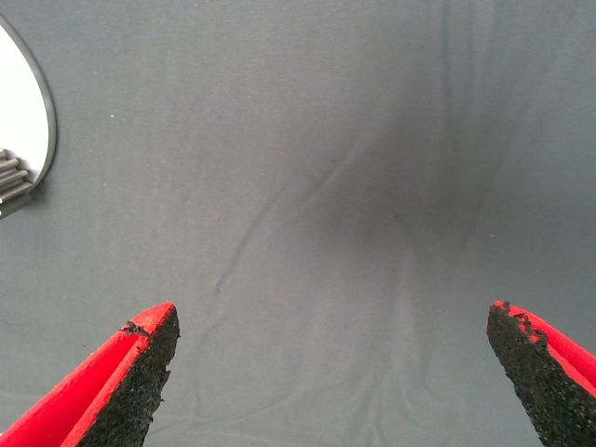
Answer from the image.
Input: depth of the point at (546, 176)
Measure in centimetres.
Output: 23.4 cm.
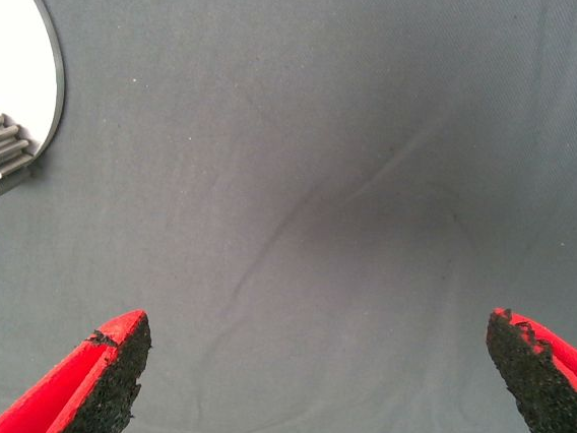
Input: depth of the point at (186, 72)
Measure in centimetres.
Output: 20.1 cm.
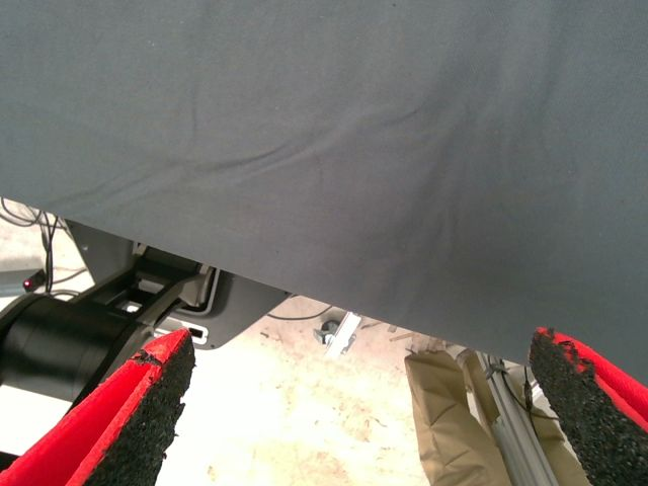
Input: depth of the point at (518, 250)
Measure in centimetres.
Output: 25.9 cm.
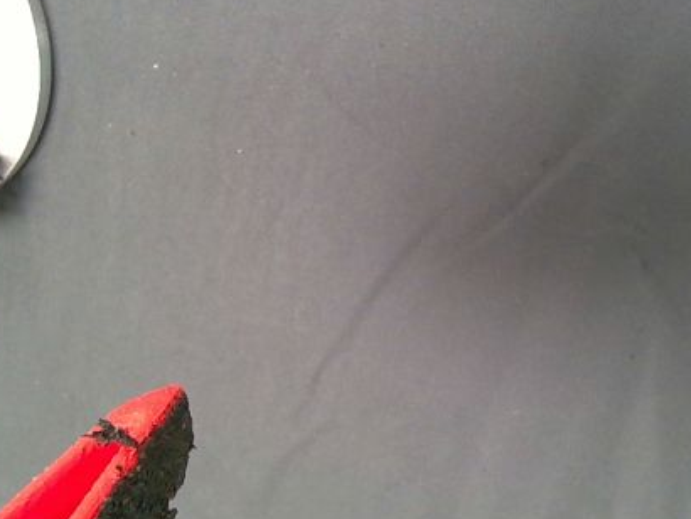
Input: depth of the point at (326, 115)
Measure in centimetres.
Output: 23.3 cm.
